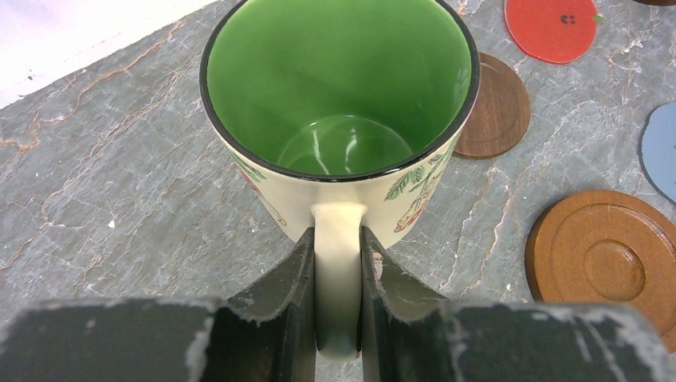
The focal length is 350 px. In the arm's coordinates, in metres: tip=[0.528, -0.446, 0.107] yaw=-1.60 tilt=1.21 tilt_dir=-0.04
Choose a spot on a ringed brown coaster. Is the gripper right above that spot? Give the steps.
Ringed brown coaster: at (496, 126)
Where the gripper would land: (338, 235)
Gap right in the image ≈ 0.115 m
Gap up in the image ≈ 0.094 m
Image right, in the arm's axes = (cos(yaw), sin(yaw)) = (cos(-1.60), sin(-1.60)) = (-0.029, -1.000)
Image up, in the arm's axes = (-sin(yaw), cos(yaw)) = (1.000, -0.029)
Move = gap right × image right + gap up × image up = 0.115 × (-0.029, -1.000) + 0.094 × (1.000, -0.029) = (0.091, -0.118) m
Goal = tip + move = (0.528, -0.446) + (0.091, -0.118) = (0.619, -0.564) m
Distance to move = √(0.091² + (-0.118)²) = 0.149 m
Lined up (within 0.02 m)? 0.149 ≥ 0.02, so no
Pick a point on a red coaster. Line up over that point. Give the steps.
Red coaster: at (550, 24)
Where the gripper would land: (338, 235)
Gap right in the image ≈ 0.176 m
Gap up in the image ≈ 0.192 m
Image right, in the arm's axes = (cos(yaw), sin(yaw)) = (cos(-1.60), sin(-1.60)) = (-0.029, -1.000)
Image up, in the arm's axes = (-sin(yaw), cos(yaw)) = (1.000, -0.029)
Move = gap right × image right + gap up × image up = 0.176 × (-0.029, -1.000) + 0.192 × (1.000, -0.029) = (0.187, -0.182) m
Goal = tip + move = (0.528, -0.446) + (0.187, -0.182) = (0.715, -0.628) m
Distance to move = √(0.187² + (-0.182)²) = 0.261 m
Lined up to begin with (within 0.02 m)? 0.261 ≥ 0.02, so no
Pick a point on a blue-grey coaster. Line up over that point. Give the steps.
Blue-grey coaster: at (658, 141)
Where the gripper would land: (338, 235)
Gap right in the image ≈ 0.241 m
Gap up in the image ≈ 0.087 m
Image right, in the arm's axes = (cos(yaw), sin(yaw)) = (cos(-1.60), sin(-1.60)) = (-0.029, -1.000)
Image up, in the arm's axes = (-sin(yaw), cos(yaw)) = (1.000, -0.029)
Move = gap right × image right + gap up × image up = 0.241 × (-0.029, -1.000) + 0.087 × (1.000, -0.029) = (0.080, -0.244) m
Goal = tip + move = (0.528, -0.446) + (0.080, -0.244) = (0.608, -0.690) m
Distance to move = √(0.080² + (-0.244)²) = 0.257 m
Lined up to begin with (within 0.02 m)? 0.257 ≥ 0.02, so no
